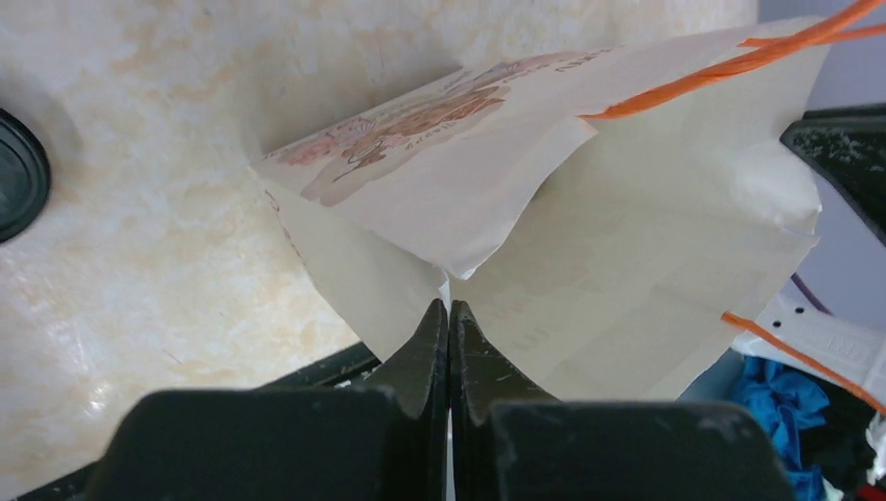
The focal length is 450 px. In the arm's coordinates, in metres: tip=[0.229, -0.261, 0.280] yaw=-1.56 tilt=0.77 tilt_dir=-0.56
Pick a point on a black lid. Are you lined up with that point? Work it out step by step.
Black lid: pixel (23, 156)
Spot straight below the gripper: (305, 205)
Offset right in the image ≈ -0.167 m
Offset up in the image ≈ 0.045 m
Image right, in the arm's axes = (cos(yaw), sin(yaw)) = (cos(-1.56), sin(-1.56)) = (0.011, -1.000)
Image up, in the arm's axes = (-sin(yaw), cos(yaw)) = (1.000, 0.011)
Move = offset right × image right + offset up × image up = -0.167 × (0.011, -1.000) + 0.045 × (1.000, 0.011) = (0.043, 0.167) m
Goal = tip + move = (0.229, -0.261) + (0.043, 0.167) = (0.272, -0.094) m
Length of the move = √(0.043² + 0.167²) = 0.172 m
Lined up (within 0.02 m)? 0.172 ≥ 0.02, so no
